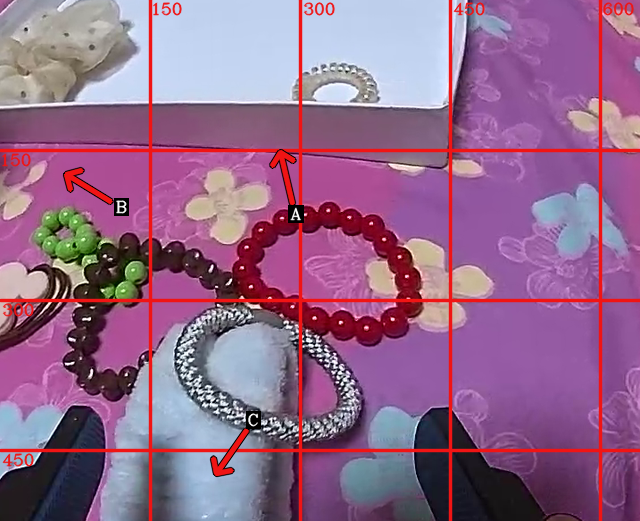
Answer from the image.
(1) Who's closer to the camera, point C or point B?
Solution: Pretty sure it's point C.
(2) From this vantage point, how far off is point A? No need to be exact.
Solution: I'd say 10 inches.
